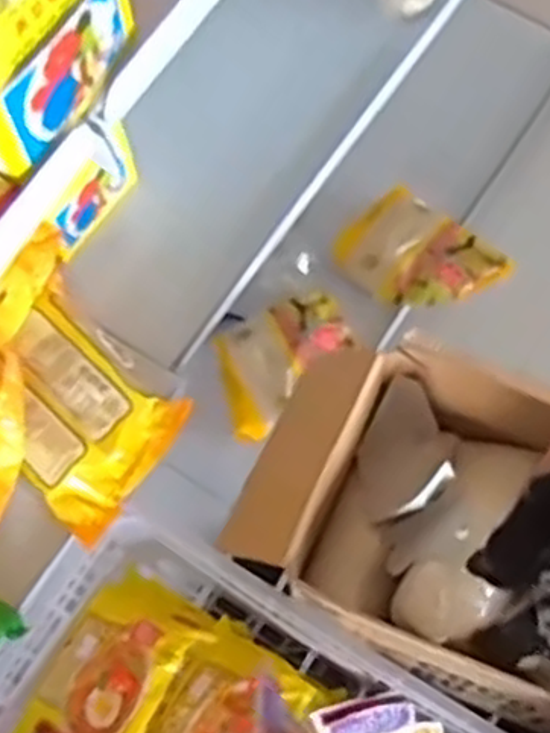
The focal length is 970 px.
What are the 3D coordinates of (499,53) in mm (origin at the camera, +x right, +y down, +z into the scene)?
(373, -513, 1685)

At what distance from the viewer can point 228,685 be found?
0.808m

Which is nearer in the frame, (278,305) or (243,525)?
(243,525)

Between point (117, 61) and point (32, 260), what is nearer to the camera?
point (117, 61)

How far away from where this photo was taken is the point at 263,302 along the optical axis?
4.416 feet

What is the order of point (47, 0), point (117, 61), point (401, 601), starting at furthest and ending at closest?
point (401, 601) > point (117, 61) > point (47, 0)

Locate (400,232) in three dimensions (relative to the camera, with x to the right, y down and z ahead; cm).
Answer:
(16.8, -17.5, 133.1)

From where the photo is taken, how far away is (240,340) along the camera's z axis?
1.262 meters

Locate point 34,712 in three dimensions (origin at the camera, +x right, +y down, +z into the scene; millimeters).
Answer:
(-208, 298, 803)

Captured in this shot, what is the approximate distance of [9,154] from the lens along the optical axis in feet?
1.652

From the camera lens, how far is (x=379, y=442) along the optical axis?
824 mm

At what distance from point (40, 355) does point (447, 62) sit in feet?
3.748

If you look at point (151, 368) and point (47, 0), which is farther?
point (151, 368)

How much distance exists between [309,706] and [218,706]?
3.06 inches

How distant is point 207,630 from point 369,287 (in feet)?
2.102

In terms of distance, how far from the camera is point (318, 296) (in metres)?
1.316

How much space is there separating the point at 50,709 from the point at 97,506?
0.191m

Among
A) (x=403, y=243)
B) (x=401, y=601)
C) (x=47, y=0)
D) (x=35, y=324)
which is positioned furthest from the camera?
(x=403, y=243)

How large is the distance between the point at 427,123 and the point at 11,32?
1400 mm

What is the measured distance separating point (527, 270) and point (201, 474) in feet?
4.621

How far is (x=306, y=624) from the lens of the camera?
0.782 metres

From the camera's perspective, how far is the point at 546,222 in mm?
2303

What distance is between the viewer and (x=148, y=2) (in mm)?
610
